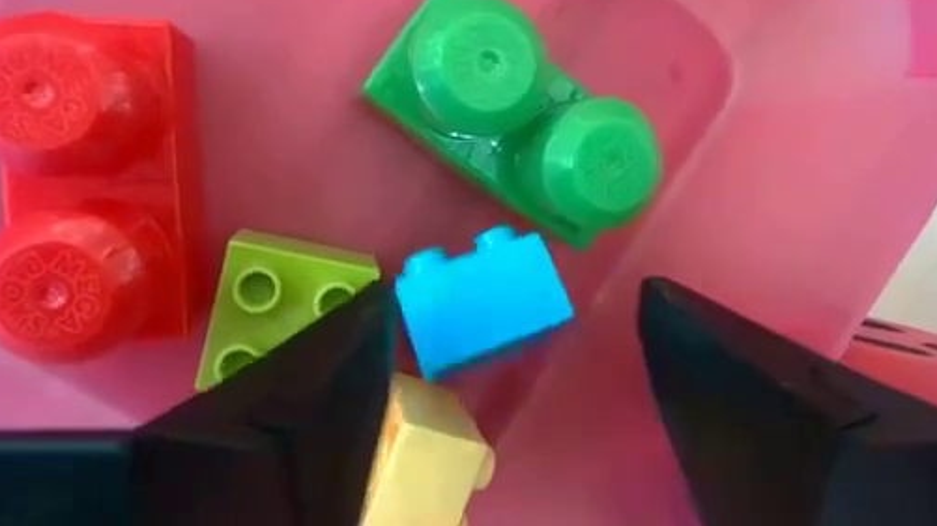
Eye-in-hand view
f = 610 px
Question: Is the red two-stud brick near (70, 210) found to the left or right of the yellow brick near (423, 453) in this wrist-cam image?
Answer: left

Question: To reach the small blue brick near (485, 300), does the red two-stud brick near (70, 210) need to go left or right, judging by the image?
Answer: right

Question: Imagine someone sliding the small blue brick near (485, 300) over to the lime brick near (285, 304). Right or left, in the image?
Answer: left

